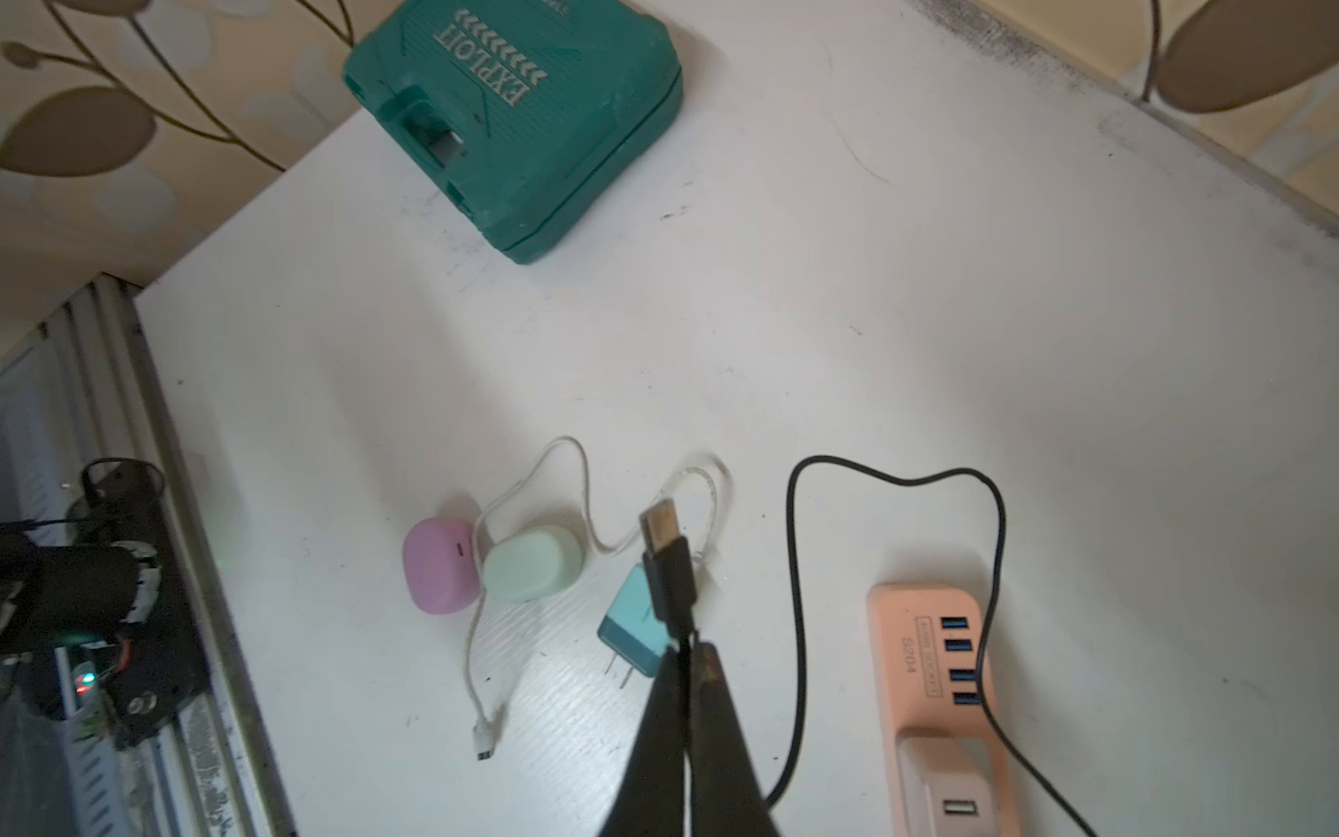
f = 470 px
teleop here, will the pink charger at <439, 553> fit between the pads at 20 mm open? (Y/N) N.
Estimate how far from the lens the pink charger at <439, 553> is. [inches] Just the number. 12
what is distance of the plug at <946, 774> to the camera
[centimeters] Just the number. 19
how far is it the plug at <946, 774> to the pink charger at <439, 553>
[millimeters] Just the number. 293
